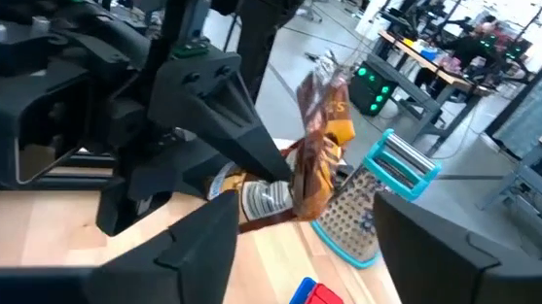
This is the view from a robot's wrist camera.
Prompt: What's the camera's distance to the surface at <90, 114>?
Response: About 0.16 m from the camera.

Prompt: checking depth order, the surface at <173, 228> or the surface at <382, 88> nearer the camera?
Response: It's the surface at <173, 228>.

Prompt: Determine the distance from the surface at <436, 149> to the surface at <461, 136>.
Response: Close to 1.05 m.

Prompt: What distance is the surface at <362, 23> from the camera at?
Response: Around 4.91 m.

Prompt: Say whether the surface at <436, 149> sits closer to the lens than the surface at <461, 136> does. Return a boolean.
Response: true

Prompt: What's the distance from my viewpoint to the surface at <404, 127>?
Response: Roughly 3.84 m from the viewpoint.

